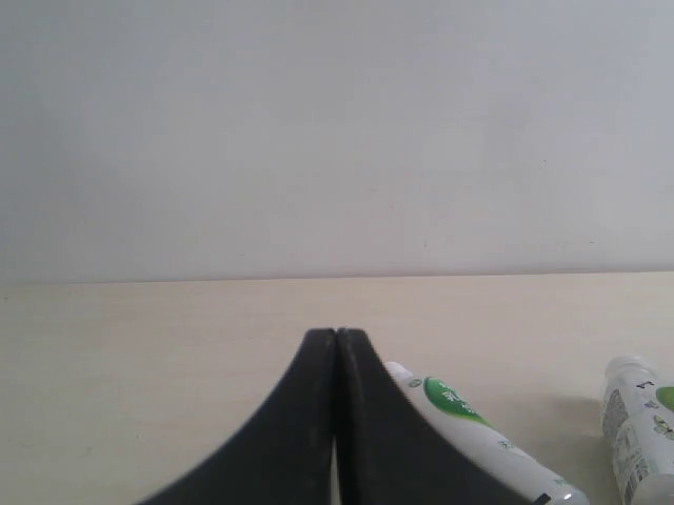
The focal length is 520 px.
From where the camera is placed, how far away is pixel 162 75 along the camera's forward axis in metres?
0.605

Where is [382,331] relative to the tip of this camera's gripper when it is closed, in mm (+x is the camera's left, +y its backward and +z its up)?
(-52, -461, -83)

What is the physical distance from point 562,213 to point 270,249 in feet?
1.348

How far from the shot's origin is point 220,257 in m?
0.705

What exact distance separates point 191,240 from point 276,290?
133 mm

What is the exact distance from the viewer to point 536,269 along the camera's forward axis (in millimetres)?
762

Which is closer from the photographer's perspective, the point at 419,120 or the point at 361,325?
the point at 361,325

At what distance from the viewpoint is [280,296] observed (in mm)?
660

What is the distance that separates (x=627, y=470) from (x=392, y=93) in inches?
17.93

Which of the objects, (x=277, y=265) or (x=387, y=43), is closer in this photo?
(x=387, y=43)

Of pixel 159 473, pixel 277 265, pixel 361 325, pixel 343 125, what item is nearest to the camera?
pixel 159 473

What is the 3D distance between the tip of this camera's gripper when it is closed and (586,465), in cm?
37.2

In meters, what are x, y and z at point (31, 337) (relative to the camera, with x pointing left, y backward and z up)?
(0.326, -0.563, -0.116)

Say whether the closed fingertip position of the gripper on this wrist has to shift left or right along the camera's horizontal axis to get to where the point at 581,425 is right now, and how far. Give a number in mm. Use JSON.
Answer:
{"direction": "right", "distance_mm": 208}

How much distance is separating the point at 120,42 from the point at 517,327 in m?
0.553

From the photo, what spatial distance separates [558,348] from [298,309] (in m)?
0.293

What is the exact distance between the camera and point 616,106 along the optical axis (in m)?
0.674

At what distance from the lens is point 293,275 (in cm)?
72.5

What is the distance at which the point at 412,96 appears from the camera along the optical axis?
64.2cm

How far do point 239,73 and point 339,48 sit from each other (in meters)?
0.121

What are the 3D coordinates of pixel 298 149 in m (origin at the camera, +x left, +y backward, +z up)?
(0.046, -0.656, 0.101)

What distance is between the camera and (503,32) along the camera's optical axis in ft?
2.043

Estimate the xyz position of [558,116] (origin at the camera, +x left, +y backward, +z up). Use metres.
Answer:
(-0.288, -0.672, 0.145)

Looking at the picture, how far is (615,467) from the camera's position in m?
0.374

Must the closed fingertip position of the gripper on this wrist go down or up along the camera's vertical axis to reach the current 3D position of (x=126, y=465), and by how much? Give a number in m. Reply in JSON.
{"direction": "down", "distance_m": 0.146}

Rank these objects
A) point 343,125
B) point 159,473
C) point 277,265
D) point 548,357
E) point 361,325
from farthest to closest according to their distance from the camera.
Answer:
point 277,265
point 343,125
point 361,325
point 548,357
point 159,473

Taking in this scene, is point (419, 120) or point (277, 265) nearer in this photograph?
point (419, 120)
